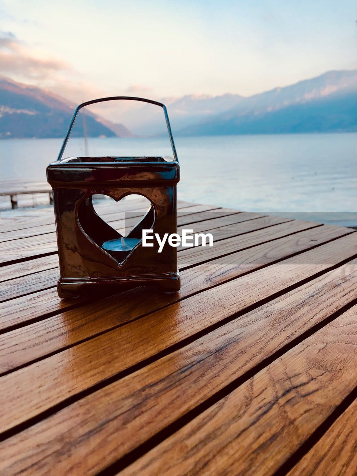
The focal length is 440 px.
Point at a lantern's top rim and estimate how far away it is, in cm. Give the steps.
Position in the image: (113, 160)
Edges: (49, 164), (173, 159)
Apparent span = √((173 − 49)² + (164 − 159)²) = 124 px
Real span ≈ 11.8 cm
Depth = focal length × real span ÷ apparent span = 440 × 11.8 ÷ 124 = 41.9 cm
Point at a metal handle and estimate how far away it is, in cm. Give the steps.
Position in the image: (116, 98)
Edges: (71, 120), (167, 118)
Apparent span = √((167 − 71)² + (120 − 118)²) = 96 px
Real span ≈ 8.7 cm
Depth = focal length × real span ÷ apparent span = 440 × 8.7 ÷ 96 = 39.9 cm
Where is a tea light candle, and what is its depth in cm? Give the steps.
Position in the image: (120, 244)
Edges: (102, 246), (139, 241)
Apparent span = √((139 − 102)² + (246 − 241)²) = 37 px
Real span ≈ 3.6 cm
Depth = focal length × real span ÷ apparent span = 440 × 3.6 ÷ 37 = 42.8 cm
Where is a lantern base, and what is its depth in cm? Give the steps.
Position in the image: (115, 284)
Edges: (57, 288), (180, 280)
Apparent span = √((180 − 57)² + (288 − 280)²) = 123 px
Real span ≈ 10.4 cm
Depth = focal length × real span ÷ apparent span = 440 × 10.4 ÷ 123 = 37.2 cm
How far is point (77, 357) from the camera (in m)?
0.308
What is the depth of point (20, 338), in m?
0.330
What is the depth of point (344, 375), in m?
0.294
